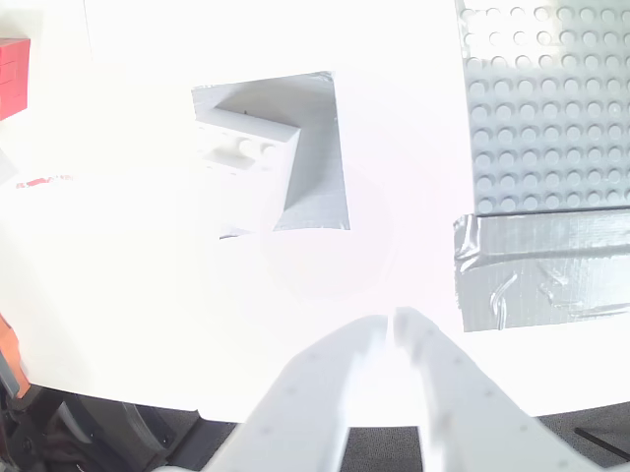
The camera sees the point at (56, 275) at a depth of 23 cm.
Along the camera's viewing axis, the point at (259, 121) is 18 cm out.
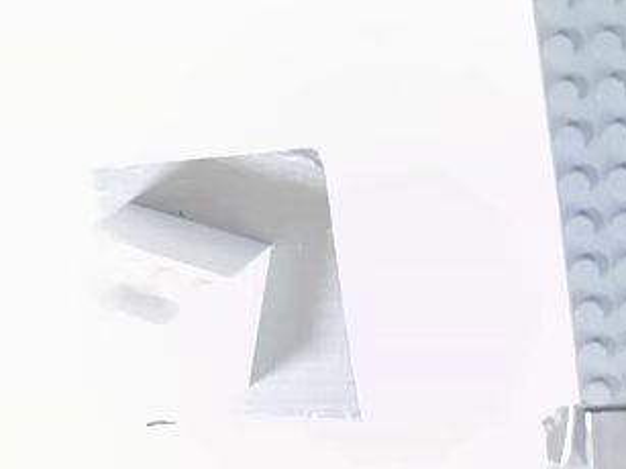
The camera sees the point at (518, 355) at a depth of 21 cm.
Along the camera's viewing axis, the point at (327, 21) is 20 cm out.
